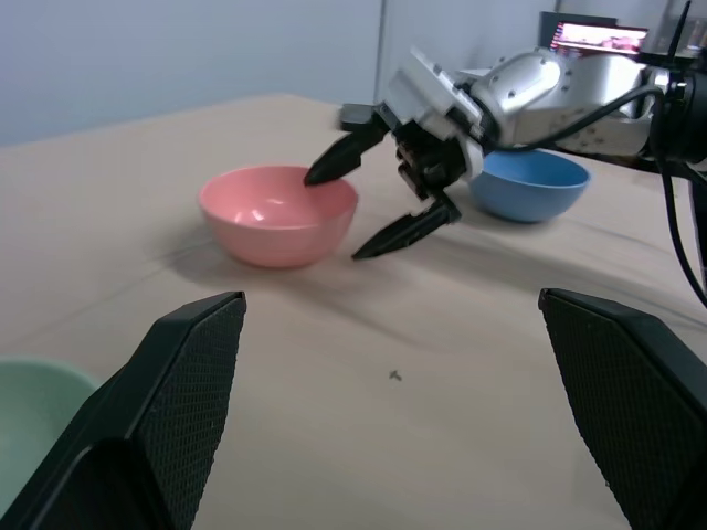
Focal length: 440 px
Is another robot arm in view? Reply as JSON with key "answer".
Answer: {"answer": "yes"}
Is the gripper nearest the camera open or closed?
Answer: The gripper nearest the camera is open.
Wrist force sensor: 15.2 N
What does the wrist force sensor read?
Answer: The wrist force sensor reads 15.2 N.
quick check: the pink bowl located at (x=278, y=213) or pixel (x=665, y=428) closer to cam?
Answer: Pixel (x=665, y=428).
Give me the depth of pixel (x=243, y=263). (Unit: millimetres)
Answer: Approximately 364 millimetres.
Camera-to-pixel (x=555, y=88) range? (Unit: millimetres)
Answer: Approximately 304 millimetres.
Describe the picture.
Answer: Seen between two black gripper jaws, a silver and black robot arm reaches toward a pink bowl on a pale table, with a blue bowl behind it and a green one at the left edge.
Of pixel (x=602, y=313) and pixel (x=589, y=92), which one is farther from the camera?
Answer: Pixel (x=589, y=92).
